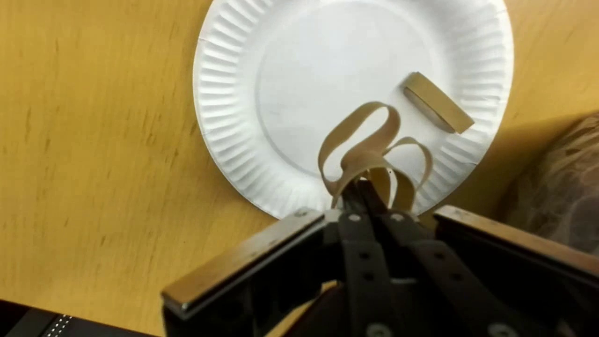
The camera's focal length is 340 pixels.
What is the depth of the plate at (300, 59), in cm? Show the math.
Real size ≈ 22.4 cm
Edge pixels: (195, 109), (504, 109)
Size in the image = 504 − 195 = 309 px
Depth = focal length × real size / size in the image = 340 × 22.4 / 309 = 24.6 cm
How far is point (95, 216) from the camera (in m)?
0.305
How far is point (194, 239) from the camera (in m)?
0.313
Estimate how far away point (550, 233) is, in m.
0.198
